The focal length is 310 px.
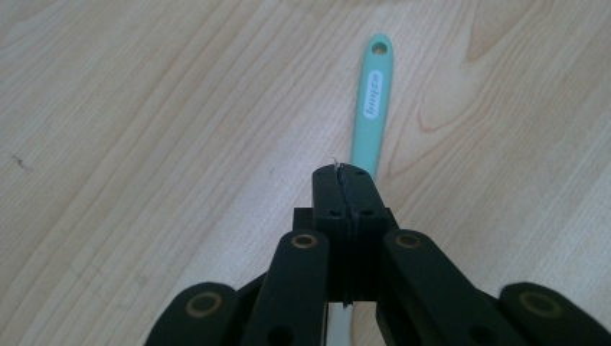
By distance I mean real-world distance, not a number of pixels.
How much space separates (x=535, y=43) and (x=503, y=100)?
0.03 m

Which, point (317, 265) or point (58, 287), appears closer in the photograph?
point (317, 265)

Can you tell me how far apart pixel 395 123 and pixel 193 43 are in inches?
4.64

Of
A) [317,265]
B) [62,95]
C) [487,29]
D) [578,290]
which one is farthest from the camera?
[62,95]

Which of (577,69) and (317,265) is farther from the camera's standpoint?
(577,69)

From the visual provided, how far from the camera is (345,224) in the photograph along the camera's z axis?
0.262ft

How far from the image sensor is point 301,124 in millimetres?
159

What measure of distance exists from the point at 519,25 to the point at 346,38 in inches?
3.34

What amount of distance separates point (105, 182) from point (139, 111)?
4.2 centimetres

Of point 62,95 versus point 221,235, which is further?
point 62,95

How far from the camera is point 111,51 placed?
0.587ft

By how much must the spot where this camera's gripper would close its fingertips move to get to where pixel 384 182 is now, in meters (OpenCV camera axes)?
(0.028, -0.003, 0.037)

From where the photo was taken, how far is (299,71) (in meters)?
0.16

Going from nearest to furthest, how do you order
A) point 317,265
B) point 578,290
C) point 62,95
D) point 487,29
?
1. point 317,265
2. point 578,290
3. point 487,29
4. point 62,95

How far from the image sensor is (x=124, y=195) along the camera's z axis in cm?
16.5

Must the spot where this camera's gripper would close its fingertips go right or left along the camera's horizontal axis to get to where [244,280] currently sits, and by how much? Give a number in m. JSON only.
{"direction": "left", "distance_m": 0.039}

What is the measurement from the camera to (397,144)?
152 millimetres

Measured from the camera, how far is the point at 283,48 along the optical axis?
166 millimetres

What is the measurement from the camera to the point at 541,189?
0.464 ft

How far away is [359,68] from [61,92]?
0.17m

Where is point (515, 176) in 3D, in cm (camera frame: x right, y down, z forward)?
(9.7, 0.2, 14.4)

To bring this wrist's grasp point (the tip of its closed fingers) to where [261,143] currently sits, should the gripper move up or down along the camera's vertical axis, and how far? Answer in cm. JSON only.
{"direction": "up", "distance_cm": 2.3}

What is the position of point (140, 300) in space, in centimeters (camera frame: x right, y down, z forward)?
(-8.3, 6.4, 15.7)

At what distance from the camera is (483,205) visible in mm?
143

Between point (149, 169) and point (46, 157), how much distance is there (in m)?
0.06

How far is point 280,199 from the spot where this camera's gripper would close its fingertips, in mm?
48

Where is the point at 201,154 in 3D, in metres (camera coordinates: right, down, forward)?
(-0.055, -0.010, 0.163)
